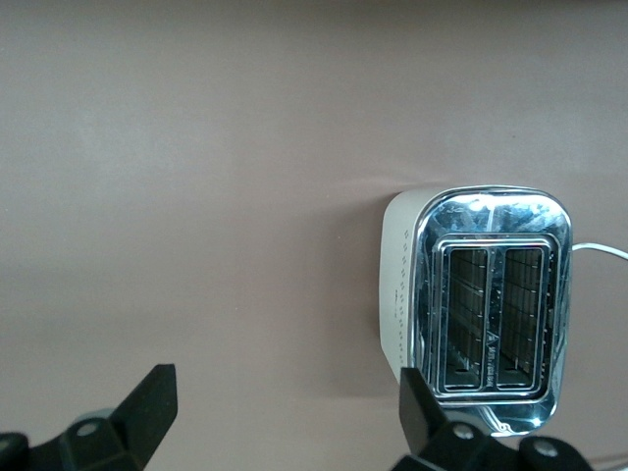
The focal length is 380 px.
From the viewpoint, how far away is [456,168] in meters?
0.517

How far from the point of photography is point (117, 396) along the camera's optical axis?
1.794 feet

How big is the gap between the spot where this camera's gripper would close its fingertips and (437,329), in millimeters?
230

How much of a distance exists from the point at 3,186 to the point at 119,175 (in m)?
0.158

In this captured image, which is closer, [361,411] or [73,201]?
[73,201]

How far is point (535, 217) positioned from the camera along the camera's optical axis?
13.52 inches

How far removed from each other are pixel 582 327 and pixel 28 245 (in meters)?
0.793

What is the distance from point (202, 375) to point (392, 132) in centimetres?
43.3

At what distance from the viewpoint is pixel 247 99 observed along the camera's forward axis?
0.501 metres

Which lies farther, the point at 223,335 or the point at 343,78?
the point at 223,335

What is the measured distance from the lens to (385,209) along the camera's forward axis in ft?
1.714

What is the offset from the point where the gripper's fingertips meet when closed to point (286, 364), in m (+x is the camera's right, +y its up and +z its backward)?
(-0.034, -0.124, -0.383)

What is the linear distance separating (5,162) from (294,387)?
1.648 ft

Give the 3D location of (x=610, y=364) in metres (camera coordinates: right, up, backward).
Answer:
(0.434, -0.188, -0.555)

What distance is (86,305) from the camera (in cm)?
53.0

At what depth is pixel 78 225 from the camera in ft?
1.695

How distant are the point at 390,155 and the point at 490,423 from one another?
334mm

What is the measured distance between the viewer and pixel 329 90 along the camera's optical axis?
50.2 cm

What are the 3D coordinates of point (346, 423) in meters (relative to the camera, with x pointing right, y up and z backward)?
(0.045, -0.276, -0.559)

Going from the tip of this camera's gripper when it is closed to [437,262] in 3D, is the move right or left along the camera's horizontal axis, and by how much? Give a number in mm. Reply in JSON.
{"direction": "right", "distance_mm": 121}

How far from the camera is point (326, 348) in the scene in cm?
54.5

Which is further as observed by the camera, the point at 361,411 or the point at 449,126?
the point at 361,411

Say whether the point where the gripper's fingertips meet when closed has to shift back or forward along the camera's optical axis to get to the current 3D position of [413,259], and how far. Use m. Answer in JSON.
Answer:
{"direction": "forward", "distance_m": 0.191}

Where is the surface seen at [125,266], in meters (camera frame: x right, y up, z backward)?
(-0.266, -0.041, -0.525)

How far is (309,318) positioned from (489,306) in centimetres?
25.5
